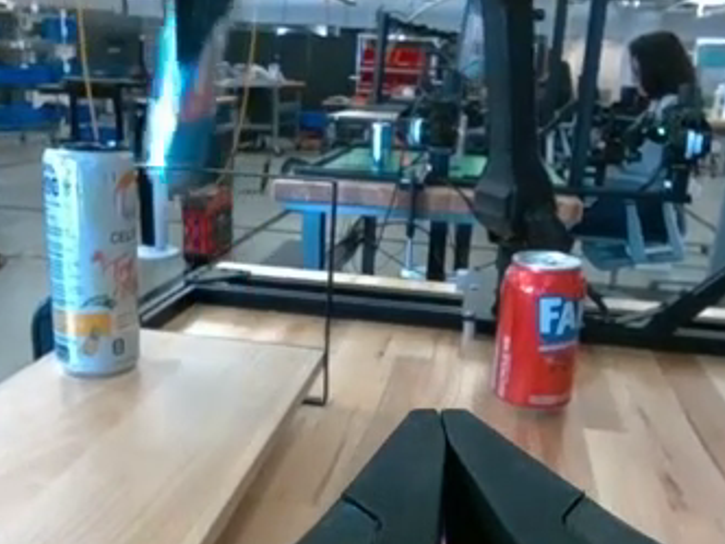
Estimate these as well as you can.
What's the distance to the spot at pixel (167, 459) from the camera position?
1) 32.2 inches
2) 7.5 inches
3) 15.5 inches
3) 15.5 inches
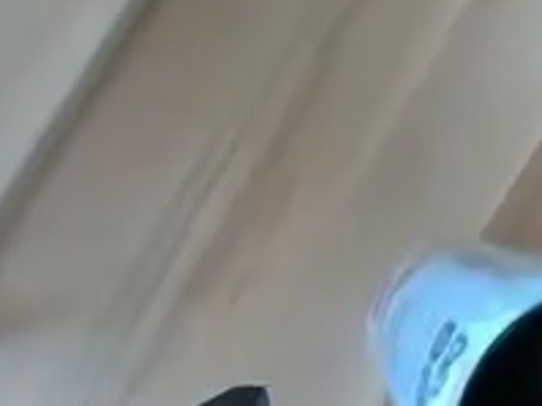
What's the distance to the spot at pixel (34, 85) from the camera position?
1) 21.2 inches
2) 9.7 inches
2) 9.7 inches
